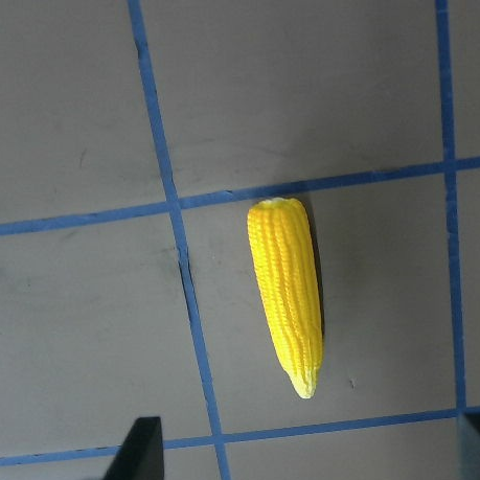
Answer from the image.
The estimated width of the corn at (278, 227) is 47mm.
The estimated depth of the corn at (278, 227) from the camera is 381mm.
